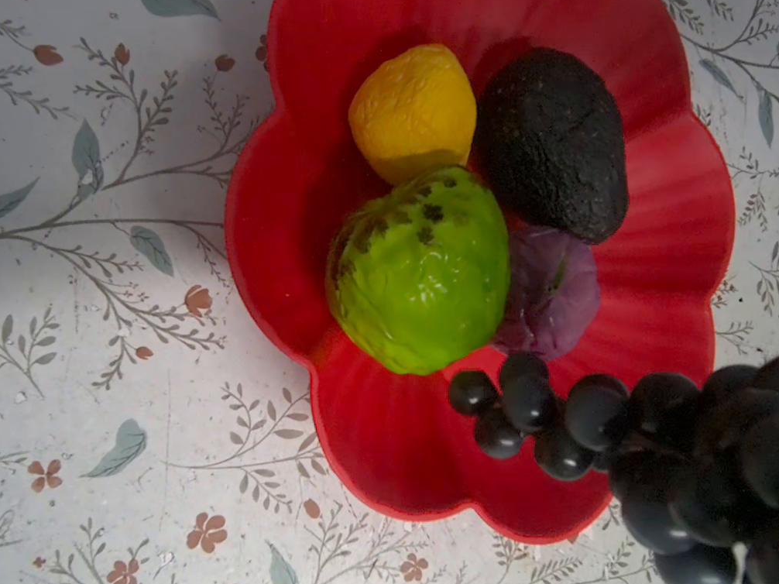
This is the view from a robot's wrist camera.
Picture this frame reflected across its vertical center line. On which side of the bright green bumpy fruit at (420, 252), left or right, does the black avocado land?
left
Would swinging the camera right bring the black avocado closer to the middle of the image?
yes
